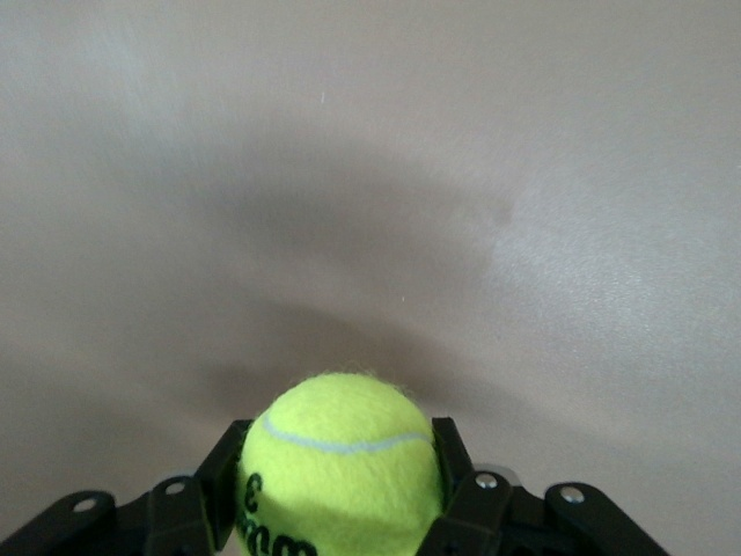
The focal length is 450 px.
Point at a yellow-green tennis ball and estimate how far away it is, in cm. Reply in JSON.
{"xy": [338, 480], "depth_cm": 10.8}
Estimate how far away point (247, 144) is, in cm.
20.2
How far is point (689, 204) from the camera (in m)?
0.181
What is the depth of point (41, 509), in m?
0.232
